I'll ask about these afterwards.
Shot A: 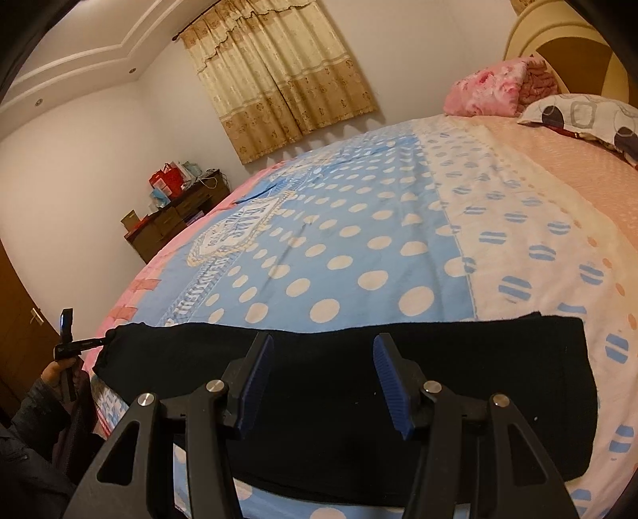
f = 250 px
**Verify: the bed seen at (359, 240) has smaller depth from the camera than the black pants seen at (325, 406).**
No.

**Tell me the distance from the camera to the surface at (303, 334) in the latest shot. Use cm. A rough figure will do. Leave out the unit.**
20

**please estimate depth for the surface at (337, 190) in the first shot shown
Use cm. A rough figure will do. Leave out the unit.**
50

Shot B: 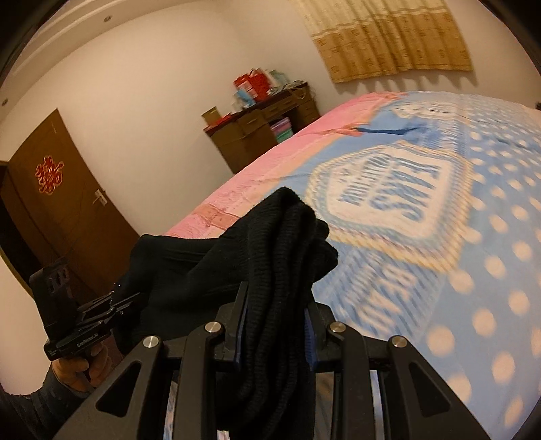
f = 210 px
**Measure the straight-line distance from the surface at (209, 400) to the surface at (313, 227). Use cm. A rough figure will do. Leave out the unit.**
9

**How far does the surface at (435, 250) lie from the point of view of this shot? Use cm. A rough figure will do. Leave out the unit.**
20

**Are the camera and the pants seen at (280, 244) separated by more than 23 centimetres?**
No.

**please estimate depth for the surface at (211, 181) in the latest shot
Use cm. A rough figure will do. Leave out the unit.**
215

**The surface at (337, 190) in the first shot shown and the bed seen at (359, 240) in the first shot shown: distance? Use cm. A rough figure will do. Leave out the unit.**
24

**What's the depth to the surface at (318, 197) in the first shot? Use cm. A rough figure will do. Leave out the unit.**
52

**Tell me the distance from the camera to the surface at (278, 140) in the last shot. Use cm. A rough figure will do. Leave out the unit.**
193

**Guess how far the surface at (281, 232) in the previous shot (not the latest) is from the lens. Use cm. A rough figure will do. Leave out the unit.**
45

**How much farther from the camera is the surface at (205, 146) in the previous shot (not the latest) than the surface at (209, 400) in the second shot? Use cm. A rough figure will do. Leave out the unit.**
228

